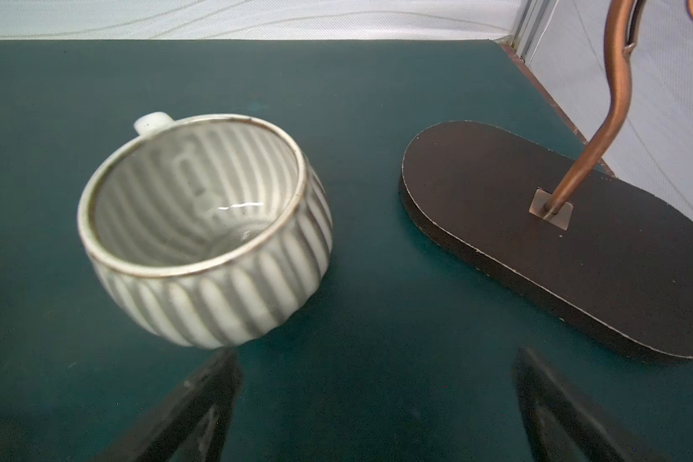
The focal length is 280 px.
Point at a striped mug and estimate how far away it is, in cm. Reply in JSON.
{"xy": [204, 221], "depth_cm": 17.1}
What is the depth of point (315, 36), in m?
0.40
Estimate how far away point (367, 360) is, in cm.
15.8
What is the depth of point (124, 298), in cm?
10.2
